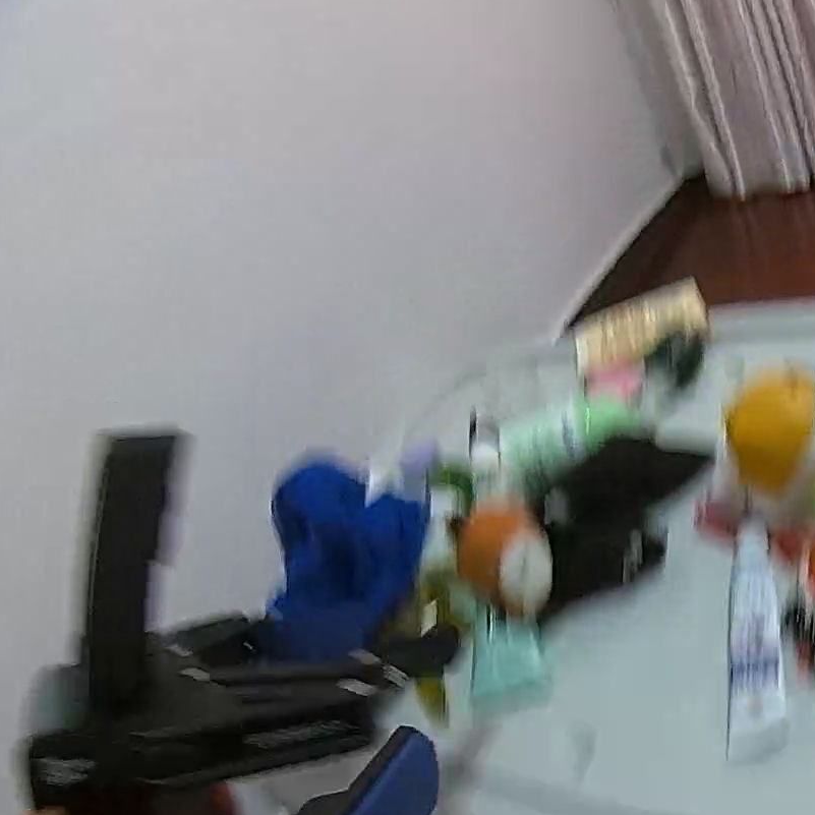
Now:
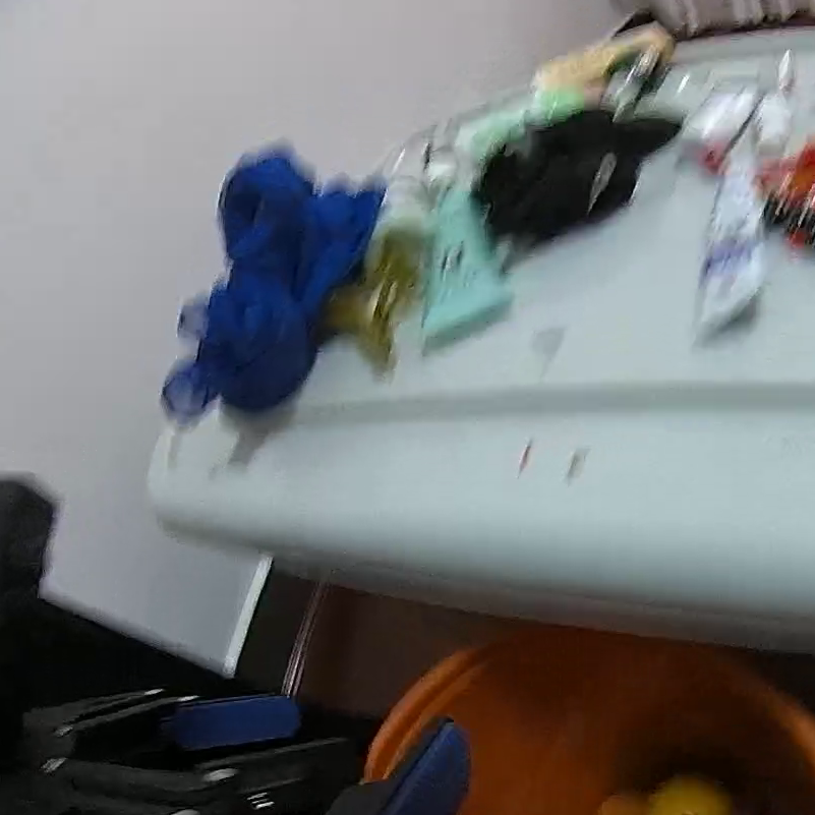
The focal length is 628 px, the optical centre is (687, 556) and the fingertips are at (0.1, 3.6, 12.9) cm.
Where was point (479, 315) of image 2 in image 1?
[523, 688]
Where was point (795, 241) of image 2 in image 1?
[804, 656]
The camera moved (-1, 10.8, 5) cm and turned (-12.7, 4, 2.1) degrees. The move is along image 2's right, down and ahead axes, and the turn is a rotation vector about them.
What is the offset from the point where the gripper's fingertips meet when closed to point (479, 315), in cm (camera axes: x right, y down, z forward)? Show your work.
Same point in image 1: (523, 688)
Lens distortion: too large to triangulate
Estimated depth ≈ 24.9 cm
Right of the camera ≈ -9.1 cm
Down from the camera ≈ -10.5 cm
Offset = (right, down, depth) − fingertips = (-9.1, -10.5, 24.9) − (0.1, 3.6, 12.9) = (-9.2, -14.1, 12.0) cm
If I closed now, would that point be between the fingertips? no
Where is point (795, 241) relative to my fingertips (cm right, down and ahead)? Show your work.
Same point in image 1: (804, 656)
Lens distortion: too large to triangulate
Estimated depth ≈ 22.5 cm
Right of the camera ≈ 4.3 cm
Down from the camera ≈ -12.6 cm
Offset = (right, down, depth) − fingertips = (4.3, -12.6, 22.5) − (0.1, 3.6, 12.9) = (4.2, -16.2, 9.6) cm
If I closed now, would that point be between the fingertips? no
